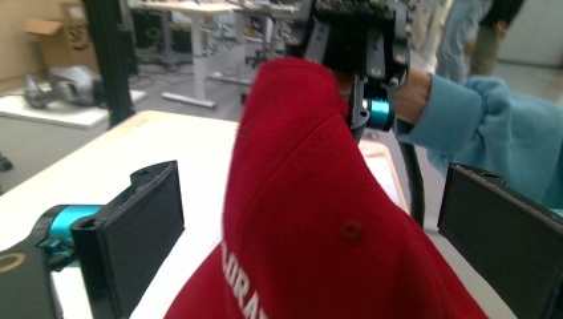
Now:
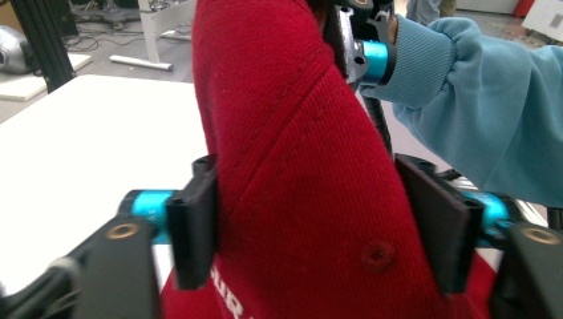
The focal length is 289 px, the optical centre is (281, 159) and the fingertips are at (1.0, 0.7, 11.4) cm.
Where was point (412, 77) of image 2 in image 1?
[444, 127]
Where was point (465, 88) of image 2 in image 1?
[495, 139]
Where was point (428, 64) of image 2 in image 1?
[459, 117]
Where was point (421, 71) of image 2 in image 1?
[453, 122]
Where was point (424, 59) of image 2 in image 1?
[455, 112]
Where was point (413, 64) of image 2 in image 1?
[445, 116]
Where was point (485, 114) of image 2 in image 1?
[516, 165]
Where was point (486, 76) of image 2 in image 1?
[517, 130]
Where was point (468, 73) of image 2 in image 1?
[497, 126]
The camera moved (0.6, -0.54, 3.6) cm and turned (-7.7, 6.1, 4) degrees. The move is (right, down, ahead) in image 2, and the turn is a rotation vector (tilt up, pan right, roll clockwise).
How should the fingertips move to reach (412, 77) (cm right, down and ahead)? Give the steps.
Same point in image 1: (444, 127)
Lens distortion: small
Corrected for the turn = (444, 127) rotated by (7.7, -6.1, -4) degrees = (405, 80)
Disparity in x = 405 - 412 = -7 px, too small to triangulate
Depth by eye ≈ 22.7 cm
Right of the camera = (x - centre x) * depth / focal length = (412 - 281) * 22.7 / 289 = 10.3 cm
Down from the camera = (y - centre y) * depth / focal length = (77 - 159) * 22.7 / 289 = -6.4 cm
From the fingertips = (right, down, depth) - fingertips = (10.3, -6.4, 22.7) - (1.0, 0.7, 11.4) = (9.3, -7.1, 11.3) cm
Between the fingers? no
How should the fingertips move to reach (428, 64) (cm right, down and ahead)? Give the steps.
Same point in image 1: (459, 117)
Lens distortion: small
Corrected for the turn = (459, 117) rotated by (7.7, -6.1, -4) degrees = (419, 69)
Disparity in x = 419 - 428 = -9 px, too small to triangulate
Depth by eye ≈ 22.3 cm
Right of the camera = (x - centre x) * depth / focal length = (428 - 281) * 22.3 / 289 = 11.3 cm
Down from the camera = (y - centre y) * depth / focal length = (64 - 159) * 22.3 / 289 = -7.3 cm
From the fingertips = (right, down, depth) - fingertips = (11.3, -7.3, 22.3) - (1.0, 0.7, 11.4) = (10.3, -8.0, 10.9) cm
Between the fingers? no
